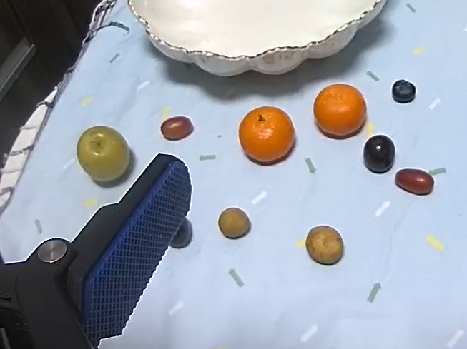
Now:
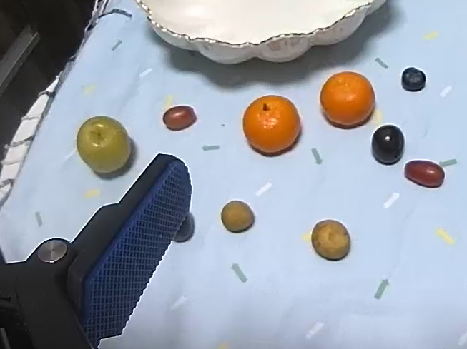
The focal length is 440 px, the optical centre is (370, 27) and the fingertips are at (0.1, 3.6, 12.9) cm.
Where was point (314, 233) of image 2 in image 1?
[309, 239]
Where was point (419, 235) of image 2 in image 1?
[409, 241]
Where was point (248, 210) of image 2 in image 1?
[244, 217]
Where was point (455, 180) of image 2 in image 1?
[444, 188]
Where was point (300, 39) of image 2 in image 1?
[293, 53]
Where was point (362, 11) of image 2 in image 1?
[354, 26]
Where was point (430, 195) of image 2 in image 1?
[421, 203]
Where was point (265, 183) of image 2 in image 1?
[260, 192]
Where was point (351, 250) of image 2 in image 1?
[344, 255]
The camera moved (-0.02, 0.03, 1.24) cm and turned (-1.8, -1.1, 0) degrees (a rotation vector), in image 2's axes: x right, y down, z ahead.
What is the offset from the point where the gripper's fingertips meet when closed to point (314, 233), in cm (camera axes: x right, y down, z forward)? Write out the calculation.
In image 1: (309, 239)
Lens distortion: too large to triangulate
Depth ≈ 27.3 cm
Right of the camera ≈ -3.7 cm
Down from the camera ≈ 13.9 cm
Offset = (right, down, depth) - fingertips = (-3.7, 13.9, 27.3) - (0.1, 3.6, 12.9) = (-3.8, 10.3, 14.4) cm
Between the fingers? no
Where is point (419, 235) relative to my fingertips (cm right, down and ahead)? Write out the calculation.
In image 1: (409, 241)
Lens distortion: too large to triangulate
Depth ≈ 28.2 cm
Right of the camera ≈ 3.5 cm
Down from the camera ≈ 14.5 cm
Offset = (right, down, depth) - fingertips = (3.5, 14.5, 28.2) - (0.1, 3.6, 12.9) = (3.4, 10.9, 15.3) cm
Between the fingers? no
